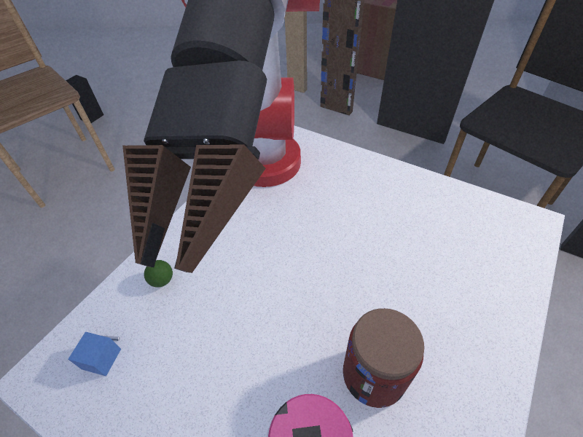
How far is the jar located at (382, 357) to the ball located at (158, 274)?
Approx. 35.1 cm.
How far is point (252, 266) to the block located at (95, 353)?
Approx. 25.1 cm.
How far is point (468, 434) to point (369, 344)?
Approx. 18.3 cm.
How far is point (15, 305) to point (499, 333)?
Approx. 176.1 cm.
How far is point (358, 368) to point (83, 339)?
Approx. 36.6 cm.
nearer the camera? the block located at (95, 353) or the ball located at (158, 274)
The block.
